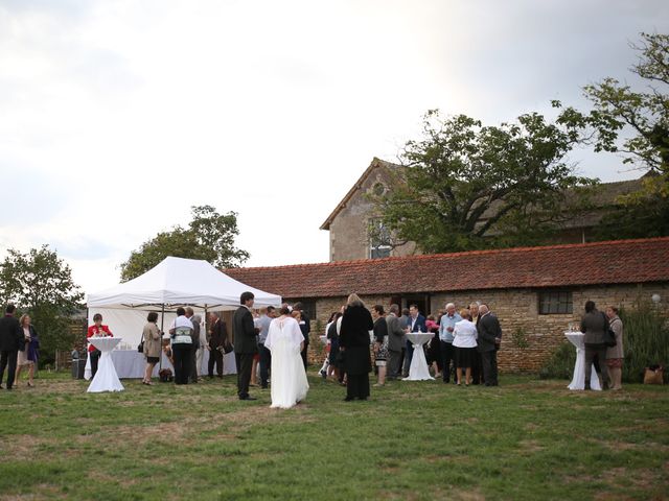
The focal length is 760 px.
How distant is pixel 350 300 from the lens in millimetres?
13406

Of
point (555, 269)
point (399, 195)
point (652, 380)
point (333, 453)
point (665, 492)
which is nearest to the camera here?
point (665, 492)

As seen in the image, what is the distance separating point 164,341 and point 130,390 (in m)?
3.70

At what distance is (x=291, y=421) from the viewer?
10.5 m

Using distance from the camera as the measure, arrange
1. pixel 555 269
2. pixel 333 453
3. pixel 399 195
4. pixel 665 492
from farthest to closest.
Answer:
pixel 399 195, pixel 555 269, pixel 333 453, pixel 665 492

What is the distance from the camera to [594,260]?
69.8 ft

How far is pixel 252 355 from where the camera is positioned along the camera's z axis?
13703 millimetres

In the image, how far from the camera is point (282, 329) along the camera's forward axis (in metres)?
12.8

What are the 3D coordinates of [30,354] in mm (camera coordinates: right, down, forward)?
(-6971, 2388, 17500)

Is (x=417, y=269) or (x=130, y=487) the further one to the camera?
(x=417, y=269)

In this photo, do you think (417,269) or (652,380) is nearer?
(652,380)

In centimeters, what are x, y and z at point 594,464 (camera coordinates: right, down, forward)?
(247, 204, 725)

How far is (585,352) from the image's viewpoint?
584 inches

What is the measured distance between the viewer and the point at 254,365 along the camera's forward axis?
57.9 feet

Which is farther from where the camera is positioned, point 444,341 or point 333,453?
point 444,341

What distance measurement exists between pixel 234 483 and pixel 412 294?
1768cm

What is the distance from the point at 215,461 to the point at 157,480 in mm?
858

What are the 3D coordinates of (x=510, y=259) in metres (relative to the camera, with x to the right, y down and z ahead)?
(5.28, 0.27, 22.84)

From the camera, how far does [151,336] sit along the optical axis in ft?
56.2

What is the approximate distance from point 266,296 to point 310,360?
4.52 m

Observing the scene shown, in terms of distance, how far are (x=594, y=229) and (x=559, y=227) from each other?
171cm

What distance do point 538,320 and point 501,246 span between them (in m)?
10.5

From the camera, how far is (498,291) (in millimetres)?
21969
